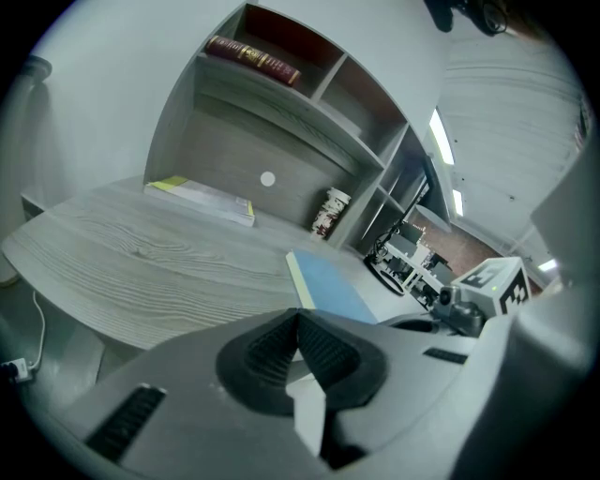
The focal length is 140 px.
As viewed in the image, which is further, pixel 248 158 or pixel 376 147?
pixel 376 147

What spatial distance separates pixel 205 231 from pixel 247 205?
20.4cm

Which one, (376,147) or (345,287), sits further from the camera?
(376,147)

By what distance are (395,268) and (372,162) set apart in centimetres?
286.0

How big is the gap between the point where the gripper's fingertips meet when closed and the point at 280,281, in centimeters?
10.8

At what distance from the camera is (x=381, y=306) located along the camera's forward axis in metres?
0.287

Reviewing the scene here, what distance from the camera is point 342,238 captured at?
0.502 m

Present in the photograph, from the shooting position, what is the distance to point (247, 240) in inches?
10.50

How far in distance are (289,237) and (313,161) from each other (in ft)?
0.959

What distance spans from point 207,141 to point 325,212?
17.75 inches

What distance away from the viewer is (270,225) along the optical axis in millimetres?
406

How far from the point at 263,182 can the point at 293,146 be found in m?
0.157

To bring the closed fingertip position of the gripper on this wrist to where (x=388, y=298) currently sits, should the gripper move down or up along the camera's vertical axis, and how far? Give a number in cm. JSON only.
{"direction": "down", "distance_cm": 11.3}

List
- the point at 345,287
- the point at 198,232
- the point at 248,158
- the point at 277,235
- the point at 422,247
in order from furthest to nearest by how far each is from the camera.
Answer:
the point at 422,247 → the point at 248,158 → the point at 277,235 → the point at 345,287 → the point at 198,232

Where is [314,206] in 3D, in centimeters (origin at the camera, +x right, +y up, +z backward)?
(6.5, 13.2, -55.3)

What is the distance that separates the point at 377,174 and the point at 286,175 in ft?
1.031

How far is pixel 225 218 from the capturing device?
11.68 inches

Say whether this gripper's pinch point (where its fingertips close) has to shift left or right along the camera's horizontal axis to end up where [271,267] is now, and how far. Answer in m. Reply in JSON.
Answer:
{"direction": "left", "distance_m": 0.053}

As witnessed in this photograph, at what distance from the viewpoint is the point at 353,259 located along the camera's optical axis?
52.5 cm

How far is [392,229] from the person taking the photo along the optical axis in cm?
49.1

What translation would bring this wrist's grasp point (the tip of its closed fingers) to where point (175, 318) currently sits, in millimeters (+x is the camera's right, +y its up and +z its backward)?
(-115, -16, 19)

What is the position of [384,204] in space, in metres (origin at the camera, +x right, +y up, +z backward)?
(0.434, 0.175, -0.635)

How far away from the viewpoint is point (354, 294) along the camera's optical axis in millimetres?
264

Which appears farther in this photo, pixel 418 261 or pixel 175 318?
pixel 418 261

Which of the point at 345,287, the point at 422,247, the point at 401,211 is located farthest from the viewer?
the point at 422,247

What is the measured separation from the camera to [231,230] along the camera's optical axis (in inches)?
10.58

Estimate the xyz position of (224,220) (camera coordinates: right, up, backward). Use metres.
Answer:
(-0.160, 0.041, -0.287)
